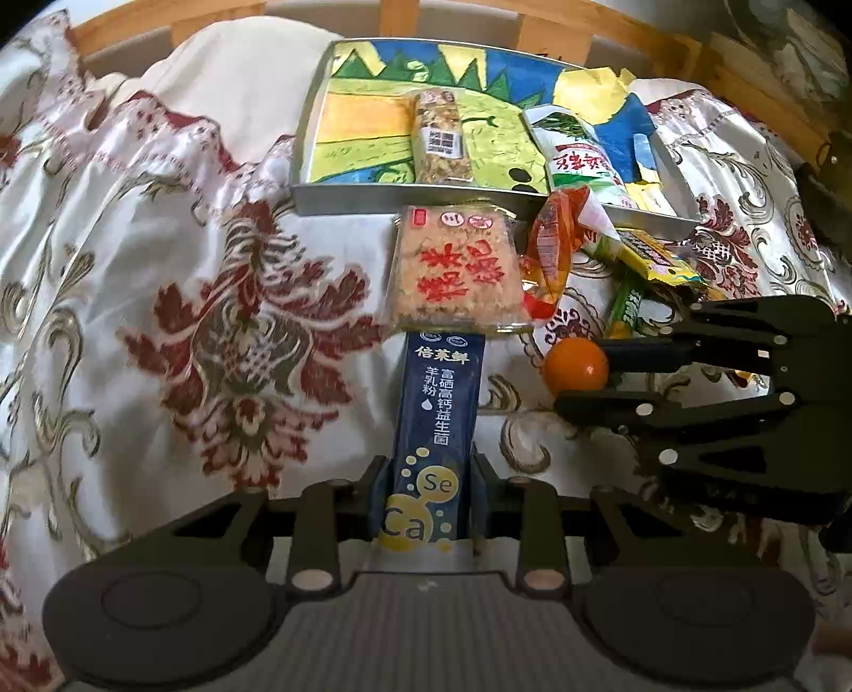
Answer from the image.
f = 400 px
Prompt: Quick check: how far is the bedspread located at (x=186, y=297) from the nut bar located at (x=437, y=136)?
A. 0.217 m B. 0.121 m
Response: A

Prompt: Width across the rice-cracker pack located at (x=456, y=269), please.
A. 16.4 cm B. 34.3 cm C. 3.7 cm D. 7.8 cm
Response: D

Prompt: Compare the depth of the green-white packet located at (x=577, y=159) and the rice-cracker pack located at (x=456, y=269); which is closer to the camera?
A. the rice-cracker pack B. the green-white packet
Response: A

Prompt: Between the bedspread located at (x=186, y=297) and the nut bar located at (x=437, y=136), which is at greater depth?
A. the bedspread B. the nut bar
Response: B

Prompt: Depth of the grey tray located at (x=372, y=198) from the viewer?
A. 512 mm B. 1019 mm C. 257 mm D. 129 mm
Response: C

